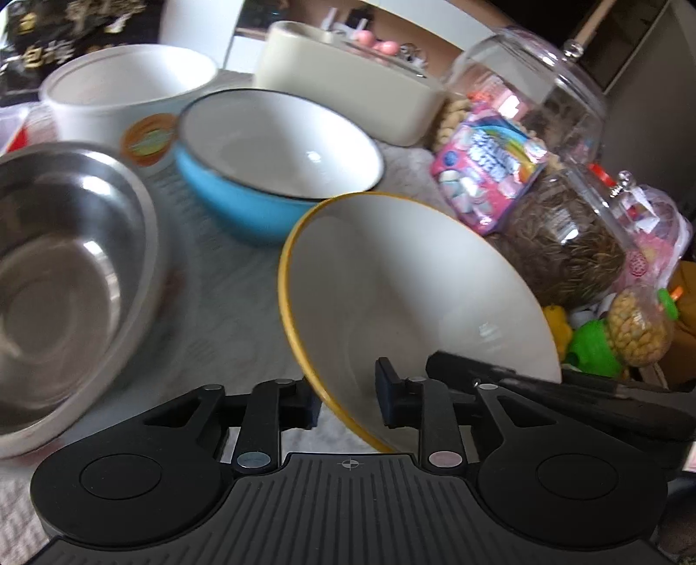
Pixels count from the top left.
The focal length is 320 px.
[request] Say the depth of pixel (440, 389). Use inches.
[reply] 3.7 inches.
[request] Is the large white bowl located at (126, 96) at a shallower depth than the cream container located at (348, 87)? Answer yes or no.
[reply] Yes.
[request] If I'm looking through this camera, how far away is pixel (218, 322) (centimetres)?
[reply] 17.8 centimetres.
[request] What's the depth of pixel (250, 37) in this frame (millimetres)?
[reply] 1113 millimetres.
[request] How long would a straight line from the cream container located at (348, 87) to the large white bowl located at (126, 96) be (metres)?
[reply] 0.249 metres.
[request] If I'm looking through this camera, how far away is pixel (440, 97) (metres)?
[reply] 0.354 metres.
